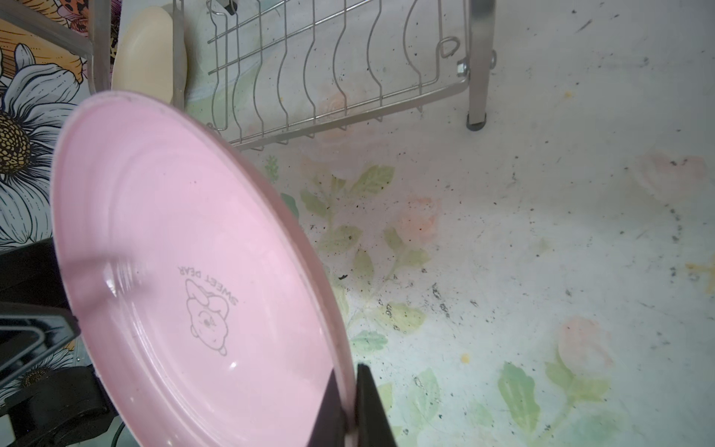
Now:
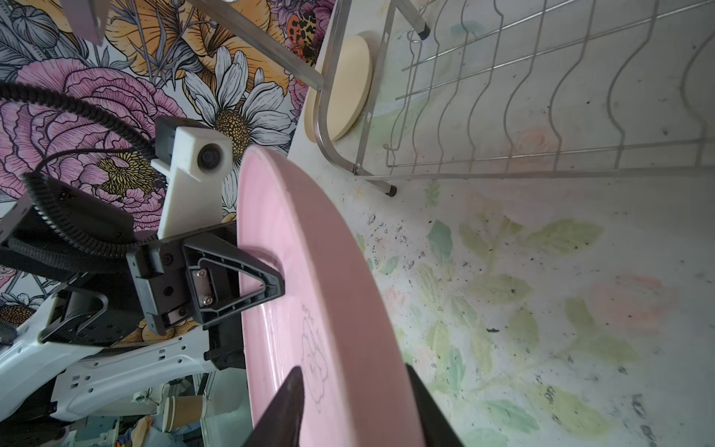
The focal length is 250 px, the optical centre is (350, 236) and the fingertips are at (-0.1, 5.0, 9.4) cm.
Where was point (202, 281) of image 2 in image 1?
out of view
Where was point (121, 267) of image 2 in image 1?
out of view
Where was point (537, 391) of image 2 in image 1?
[381, 312]
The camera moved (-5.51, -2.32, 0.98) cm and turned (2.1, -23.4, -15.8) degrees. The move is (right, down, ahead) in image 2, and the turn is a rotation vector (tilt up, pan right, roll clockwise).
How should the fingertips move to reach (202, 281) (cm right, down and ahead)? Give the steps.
Same point in image 1: out of view, so can't triangulate
Depth by eye ≈ 18.8 cm
Right of the camera ≈ -11.1 cm
Down from the camera ≈ 3.2 cm
Offset = (right, down, depth) - fingertips = (-11.1, 3.2, 18.8) - (-0.1, 5.0, 9.4) = (-11.0, -1.8, 9.4) cm
Between the fingers? no
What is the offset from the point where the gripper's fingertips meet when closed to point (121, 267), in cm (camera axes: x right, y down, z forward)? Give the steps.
Same point in image 1: out of view, so can't triangulate
Depth by eye ≈ 21.6 cm
Right of the camera ≈ -19.8 cm
Down from the camera ≈ 2.5 cm
Offset = (right, down, depth) - fingertips = (-19.8, 2.5, 21.6) - (-0.1, 5.0, 9.4) = (-19.7, -2.5, 12.2) cm
Between the fingers? no
